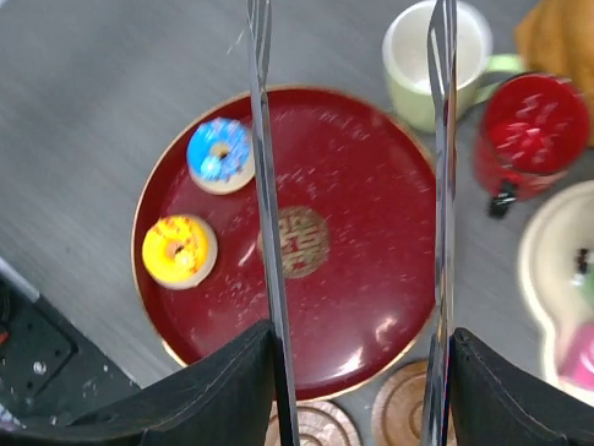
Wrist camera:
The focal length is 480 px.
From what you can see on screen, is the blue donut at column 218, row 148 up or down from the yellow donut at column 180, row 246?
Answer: Up
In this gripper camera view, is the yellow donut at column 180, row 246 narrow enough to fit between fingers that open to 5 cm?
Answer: No
